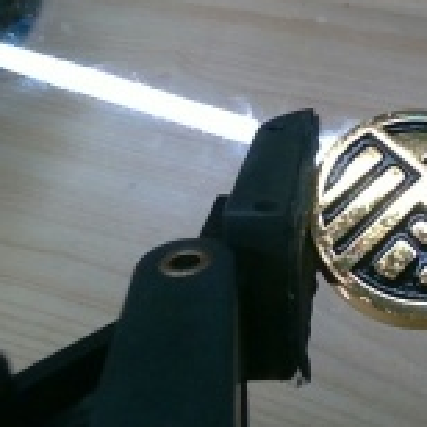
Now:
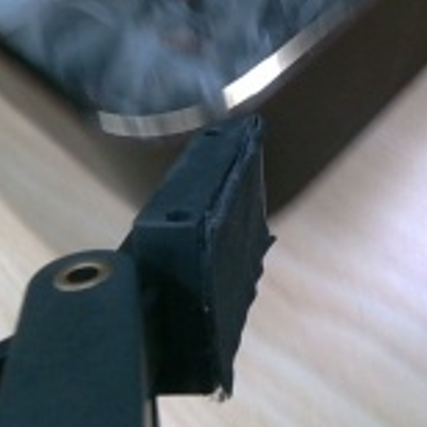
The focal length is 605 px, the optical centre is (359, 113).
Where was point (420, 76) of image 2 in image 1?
out of view
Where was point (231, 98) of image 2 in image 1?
out of view
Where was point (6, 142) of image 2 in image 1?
out of view
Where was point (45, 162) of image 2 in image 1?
out of view
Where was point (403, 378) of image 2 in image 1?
out of view
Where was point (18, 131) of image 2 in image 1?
out of view
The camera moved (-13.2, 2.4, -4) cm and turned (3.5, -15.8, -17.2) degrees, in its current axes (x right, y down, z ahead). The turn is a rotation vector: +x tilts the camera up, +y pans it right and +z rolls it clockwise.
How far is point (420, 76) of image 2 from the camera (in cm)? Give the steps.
Match in image 1: out of view, so can't triangulate
Depth ≈ 27.5 cm
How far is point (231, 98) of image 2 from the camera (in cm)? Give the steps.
Match in image 1: out of view, so can't triangulate
Depth ≈ 18.6 cm
